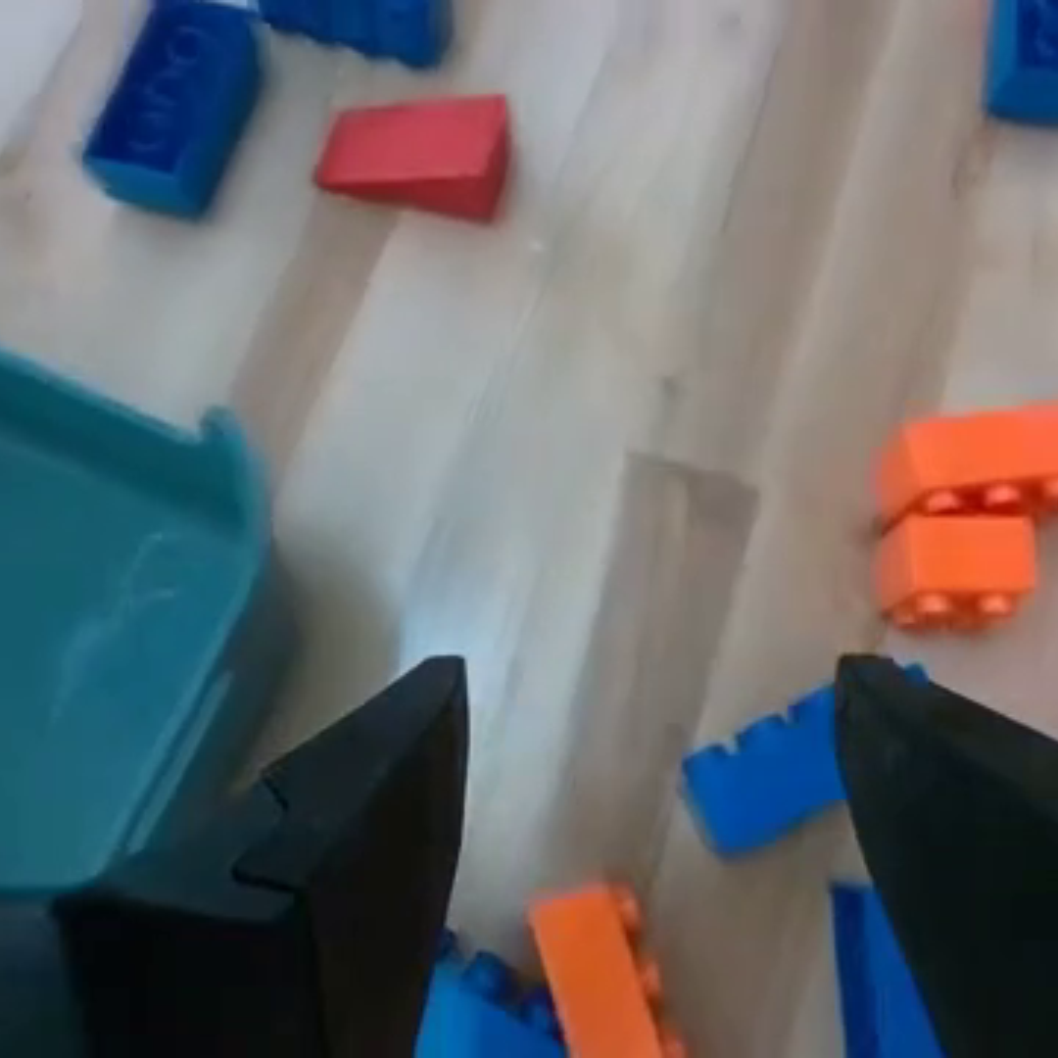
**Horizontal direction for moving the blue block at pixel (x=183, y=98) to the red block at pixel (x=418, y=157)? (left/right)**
right

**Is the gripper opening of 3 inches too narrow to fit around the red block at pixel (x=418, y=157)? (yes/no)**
No.

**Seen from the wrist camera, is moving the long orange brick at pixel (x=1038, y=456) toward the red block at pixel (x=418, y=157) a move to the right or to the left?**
left

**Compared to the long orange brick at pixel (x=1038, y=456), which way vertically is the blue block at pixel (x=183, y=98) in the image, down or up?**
up

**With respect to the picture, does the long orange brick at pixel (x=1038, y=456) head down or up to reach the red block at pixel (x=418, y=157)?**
up

